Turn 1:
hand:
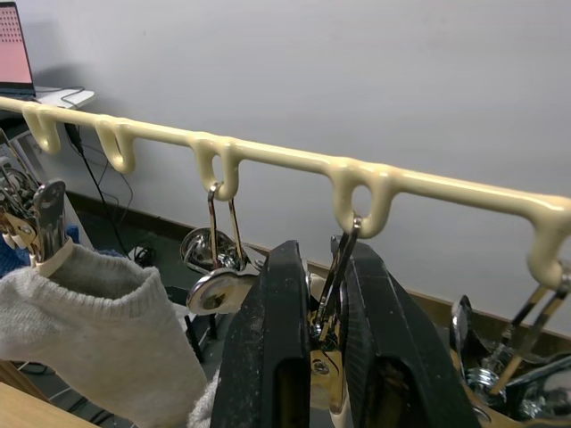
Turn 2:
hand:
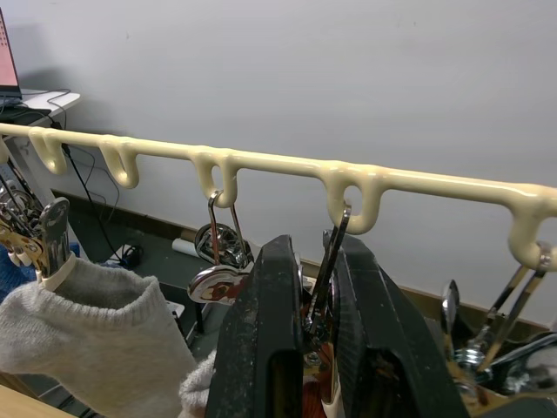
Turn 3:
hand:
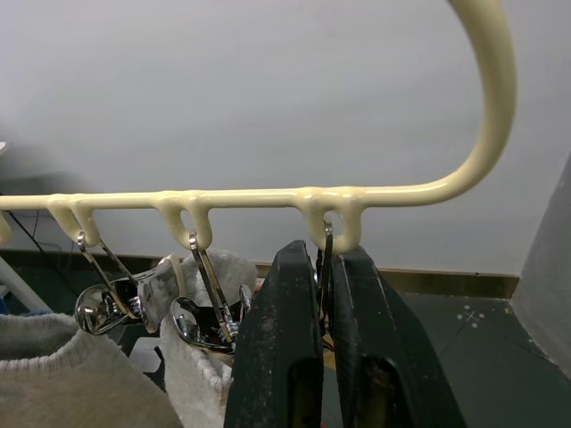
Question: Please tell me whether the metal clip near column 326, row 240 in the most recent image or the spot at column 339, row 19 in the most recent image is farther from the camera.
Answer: the spot at column 339, row 19 in the most recent image

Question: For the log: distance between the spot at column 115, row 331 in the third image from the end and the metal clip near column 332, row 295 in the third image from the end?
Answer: 14.6 cm

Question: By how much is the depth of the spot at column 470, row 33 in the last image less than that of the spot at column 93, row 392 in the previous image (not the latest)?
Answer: 13.2 cm

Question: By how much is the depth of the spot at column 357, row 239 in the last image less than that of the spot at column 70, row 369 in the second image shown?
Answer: 9.4 cm

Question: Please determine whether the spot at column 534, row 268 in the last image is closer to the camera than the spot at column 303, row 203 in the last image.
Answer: nope

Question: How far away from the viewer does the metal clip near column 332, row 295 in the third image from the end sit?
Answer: 8.0 cm

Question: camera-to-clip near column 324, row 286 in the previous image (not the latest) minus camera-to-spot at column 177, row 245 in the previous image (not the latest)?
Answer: -113.3 cm

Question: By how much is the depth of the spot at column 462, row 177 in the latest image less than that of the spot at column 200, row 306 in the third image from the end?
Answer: 5.1 cm

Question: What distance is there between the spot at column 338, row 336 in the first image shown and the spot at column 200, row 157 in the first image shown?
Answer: 5.8 cm

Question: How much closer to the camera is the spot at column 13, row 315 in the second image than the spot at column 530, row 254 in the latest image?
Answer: 74.7 cm

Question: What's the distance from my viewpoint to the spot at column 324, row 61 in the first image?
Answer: 73.9 cm

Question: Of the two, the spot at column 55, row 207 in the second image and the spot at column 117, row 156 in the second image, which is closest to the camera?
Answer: the spot at column 117, row 156 in the second image

